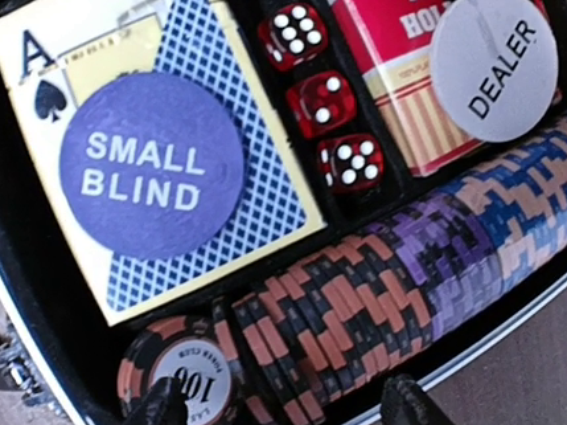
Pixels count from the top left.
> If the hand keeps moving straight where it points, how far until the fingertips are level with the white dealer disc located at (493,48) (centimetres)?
Something like 6.1 centimetres.
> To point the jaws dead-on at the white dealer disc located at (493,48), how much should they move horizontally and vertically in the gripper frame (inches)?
Move 2.4 inches right and 2.7 inches up.
